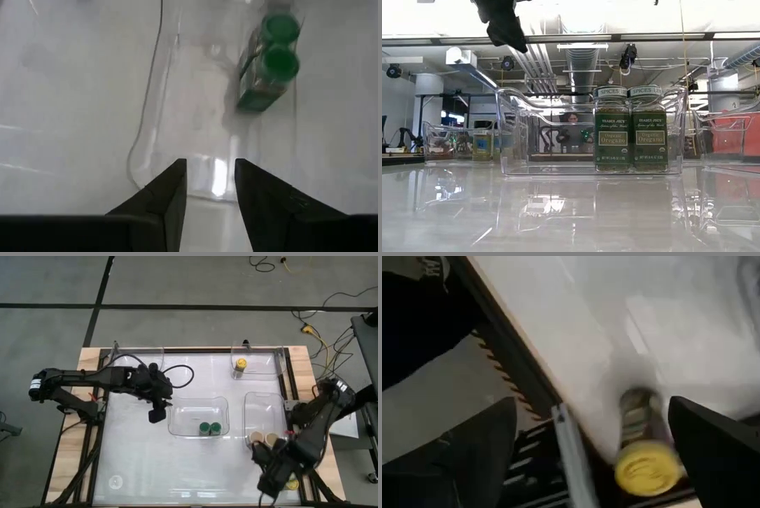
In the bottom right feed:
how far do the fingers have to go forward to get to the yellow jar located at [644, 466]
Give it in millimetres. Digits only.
81
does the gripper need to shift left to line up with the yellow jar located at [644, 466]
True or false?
false
